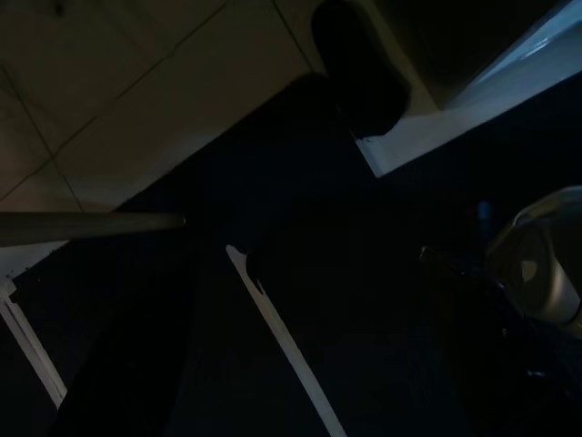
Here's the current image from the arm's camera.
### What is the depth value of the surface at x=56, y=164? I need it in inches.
28.0 in

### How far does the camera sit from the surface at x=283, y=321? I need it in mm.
621 mm

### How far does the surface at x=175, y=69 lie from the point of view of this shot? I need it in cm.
63.3 cm

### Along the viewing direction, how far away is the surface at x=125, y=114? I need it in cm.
66.5 cm

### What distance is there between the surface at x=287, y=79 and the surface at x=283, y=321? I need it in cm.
39.5 cm

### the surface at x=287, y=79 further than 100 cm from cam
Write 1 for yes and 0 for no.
0

